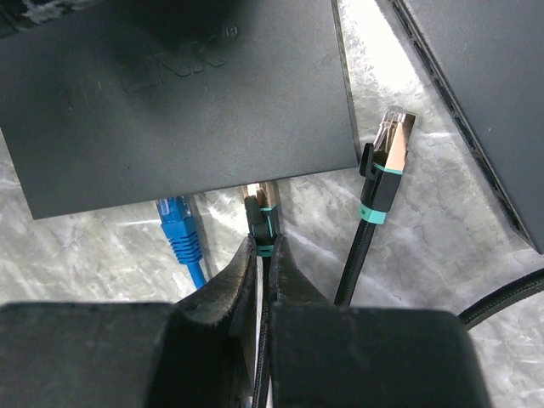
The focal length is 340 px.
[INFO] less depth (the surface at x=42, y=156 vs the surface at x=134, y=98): surface at x=134, y=98
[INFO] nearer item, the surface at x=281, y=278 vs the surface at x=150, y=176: surface at x=281, y=278
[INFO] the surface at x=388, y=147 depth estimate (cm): 12.3
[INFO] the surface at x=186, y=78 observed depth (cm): 11.7
